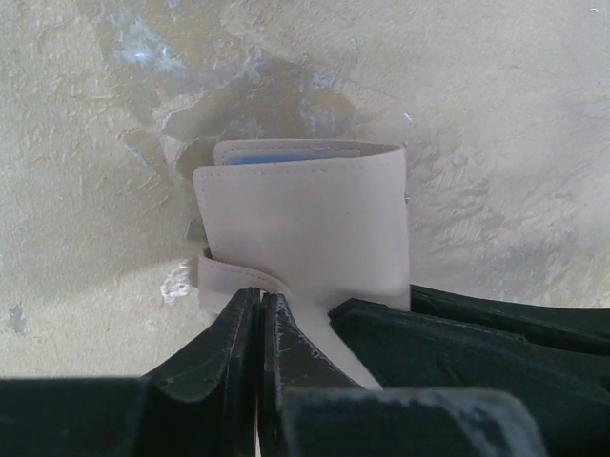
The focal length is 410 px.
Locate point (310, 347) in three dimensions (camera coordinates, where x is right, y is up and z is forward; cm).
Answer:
(0.1, -2.6, 9.0)

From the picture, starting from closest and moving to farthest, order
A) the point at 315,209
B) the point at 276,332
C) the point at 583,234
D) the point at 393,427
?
the point at 393,427 → the point at 276,332 → the point at 315,209 → the point at 583,234

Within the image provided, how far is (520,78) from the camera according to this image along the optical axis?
0.229 metres

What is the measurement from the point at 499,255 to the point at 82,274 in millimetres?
234

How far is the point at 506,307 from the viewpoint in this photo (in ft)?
0.487

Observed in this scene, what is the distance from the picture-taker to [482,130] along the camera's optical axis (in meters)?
0.226

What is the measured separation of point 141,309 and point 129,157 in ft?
0.203

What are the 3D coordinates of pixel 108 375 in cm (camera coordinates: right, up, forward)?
(-8.1, -6.1, 16.4)

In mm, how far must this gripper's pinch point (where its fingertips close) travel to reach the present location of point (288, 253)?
19

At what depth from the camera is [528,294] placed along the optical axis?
0.289m

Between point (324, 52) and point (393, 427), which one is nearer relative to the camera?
point (393, 427)

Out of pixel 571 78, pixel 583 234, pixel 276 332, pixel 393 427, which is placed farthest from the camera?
pixel 583 234

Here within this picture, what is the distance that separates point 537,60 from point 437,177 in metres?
0.087

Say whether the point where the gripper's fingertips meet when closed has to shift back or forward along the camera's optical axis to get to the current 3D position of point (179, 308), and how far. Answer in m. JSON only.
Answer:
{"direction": "forward", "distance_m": 0.024}

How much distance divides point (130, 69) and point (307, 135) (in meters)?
0.074

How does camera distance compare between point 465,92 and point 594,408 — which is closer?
point 594,408

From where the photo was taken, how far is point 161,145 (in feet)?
0.494

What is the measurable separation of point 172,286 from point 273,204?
0.062 meters

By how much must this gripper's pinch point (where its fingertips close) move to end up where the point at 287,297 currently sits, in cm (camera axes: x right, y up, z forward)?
(0.9, 0.0, 0.1)

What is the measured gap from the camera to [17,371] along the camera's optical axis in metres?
0.148

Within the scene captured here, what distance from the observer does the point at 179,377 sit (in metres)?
0.071

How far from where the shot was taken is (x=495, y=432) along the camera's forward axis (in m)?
0.032

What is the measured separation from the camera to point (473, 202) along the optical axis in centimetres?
23.7

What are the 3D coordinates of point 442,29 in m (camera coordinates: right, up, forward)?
(0.064, 0.094, 0.196)

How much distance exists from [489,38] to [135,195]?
0.186 meters

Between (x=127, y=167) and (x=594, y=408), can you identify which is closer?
(x=594, y=408)

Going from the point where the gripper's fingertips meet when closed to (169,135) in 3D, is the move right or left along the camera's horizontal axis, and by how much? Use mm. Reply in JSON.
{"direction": "left", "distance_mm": 35}
